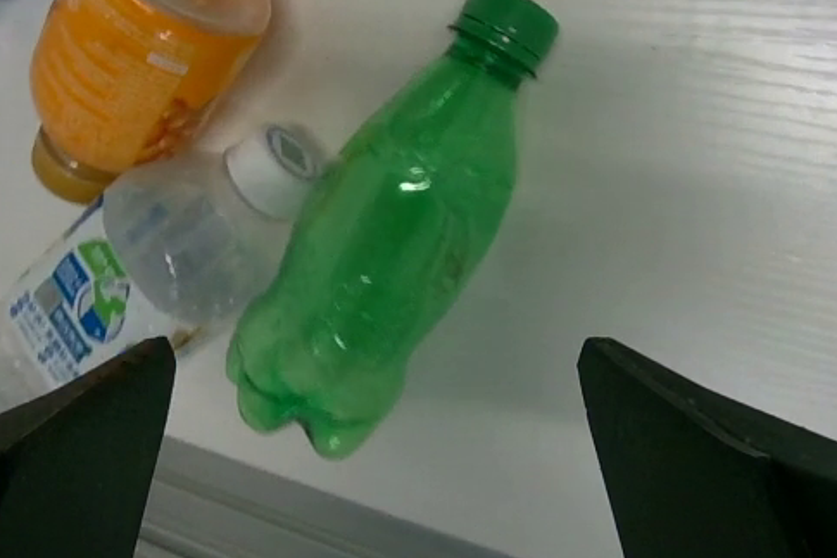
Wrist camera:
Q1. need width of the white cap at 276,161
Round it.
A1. 3cm

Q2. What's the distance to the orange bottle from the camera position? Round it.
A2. 20cm

